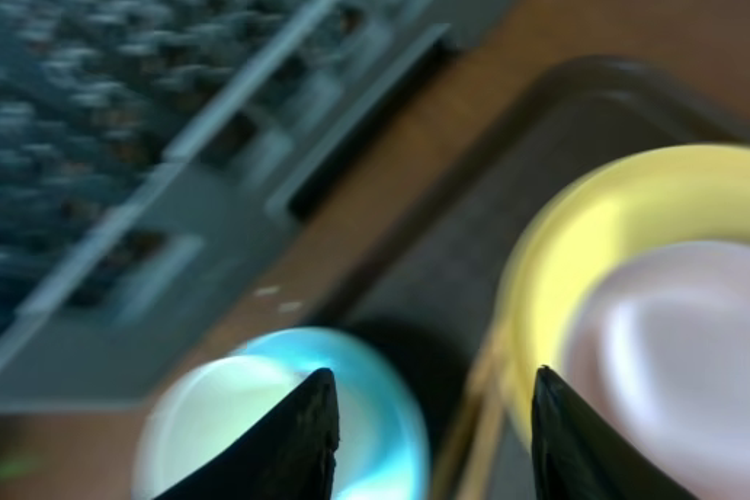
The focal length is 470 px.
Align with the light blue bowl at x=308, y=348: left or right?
Left
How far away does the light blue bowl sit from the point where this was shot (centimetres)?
22.0 centimeters
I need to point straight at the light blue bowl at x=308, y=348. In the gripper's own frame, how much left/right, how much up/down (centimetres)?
Left: 5.7 centimeters, down: 6.8 centimeters
